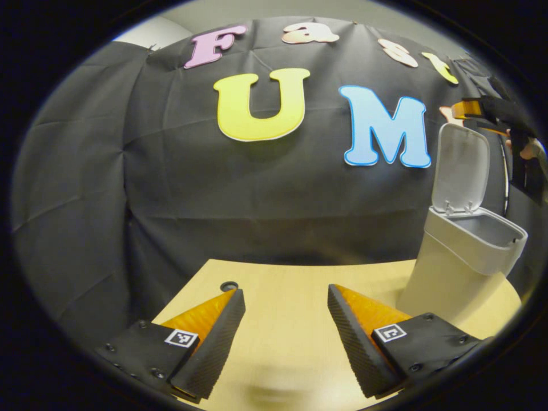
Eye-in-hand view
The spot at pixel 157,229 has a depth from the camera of 28 in.
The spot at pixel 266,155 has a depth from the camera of 22 in.
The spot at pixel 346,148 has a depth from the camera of 21 in.
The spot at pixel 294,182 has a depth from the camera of 23 in.
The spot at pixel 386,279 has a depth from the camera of 18 in.
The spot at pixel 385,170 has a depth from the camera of 20 in.
